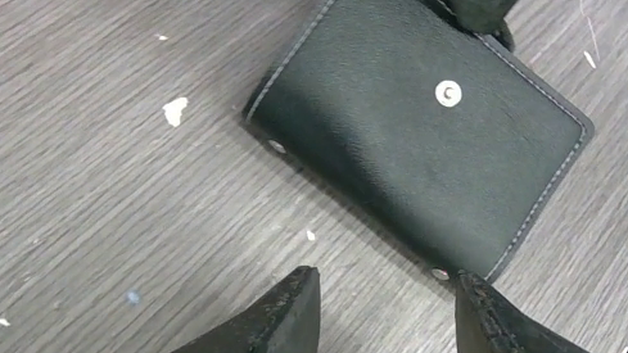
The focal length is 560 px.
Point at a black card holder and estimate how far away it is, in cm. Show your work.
Pixel: (397, 100)
Opposite edges: (306, 27), (541, 208)
Size in the image = sqrt((541 - 306)^2 + (208 - 27)^2) = 297 px
Real size: about 10.0 cm
Distance = focal length * real size / size in the image = 560 * 10.0 / 297 = 18.9 cm
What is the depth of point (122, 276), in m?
0.173
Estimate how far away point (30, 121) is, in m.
0.173
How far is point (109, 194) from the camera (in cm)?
17.7
